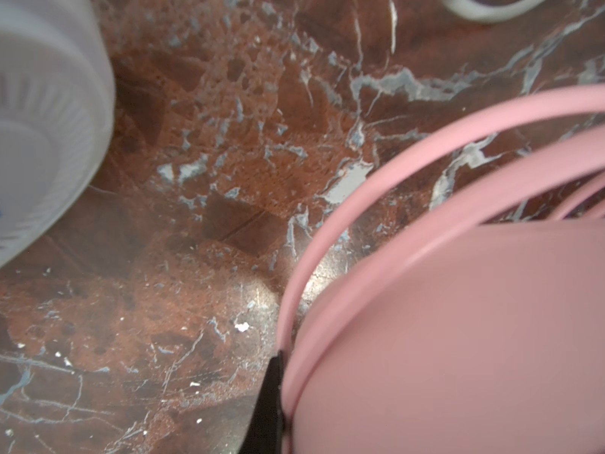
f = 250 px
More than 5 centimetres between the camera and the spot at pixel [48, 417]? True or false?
true

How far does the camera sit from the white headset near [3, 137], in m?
0.041 metres or so.

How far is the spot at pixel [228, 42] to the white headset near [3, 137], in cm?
Somewhere around 6.6 centimetres.

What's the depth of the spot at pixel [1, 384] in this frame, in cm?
About 11.5 centimetres from the camera.

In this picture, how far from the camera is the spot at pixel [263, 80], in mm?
Around 88 millimetres.

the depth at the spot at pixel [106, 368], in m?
Maybe 0.120 metres.

